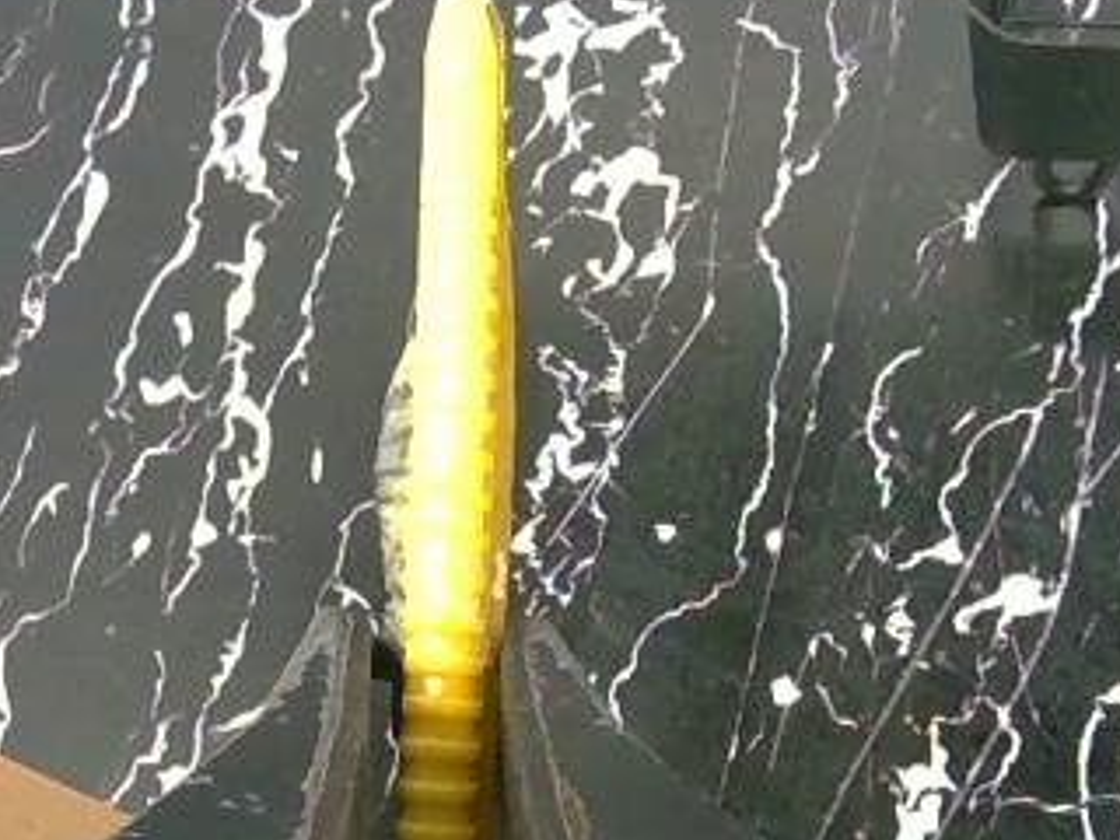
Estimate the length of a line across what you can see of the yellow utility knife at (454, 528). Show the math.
Actual size ≈ 1.3 cm
Endpoints: (383, 528), (509, 528)
Apparent size = 509 - 383 = 126 px
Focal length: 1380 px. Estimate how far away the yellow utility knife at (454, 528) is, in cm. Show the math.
Distance = focal length · actual size / apparent size = 1380 · 1.3 / 126 = 14.2 cm
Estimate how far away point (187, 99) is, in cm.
44.9
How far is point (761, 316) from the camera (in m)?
0.349
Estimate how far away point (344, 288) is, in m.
0.401
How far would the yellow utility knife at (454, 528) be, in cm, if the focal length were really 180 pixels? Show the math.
Distance = focal length · actual size / apparent size = 180 · 1.3 / 126 = 1.9 cm
